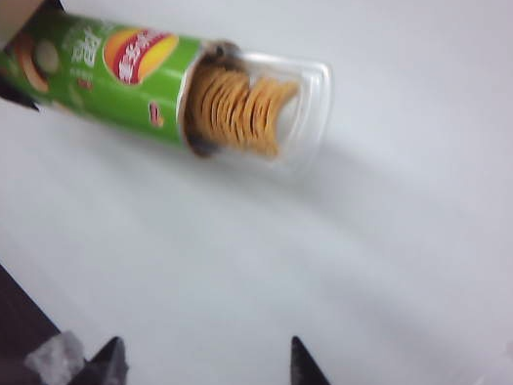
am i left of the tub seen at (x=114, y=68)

No

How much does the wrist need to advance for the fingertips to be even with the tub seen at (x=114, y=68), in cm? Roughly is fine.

16 centimeters

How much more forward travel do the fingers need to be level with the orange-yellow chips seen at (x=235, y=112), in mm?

139 millimeters

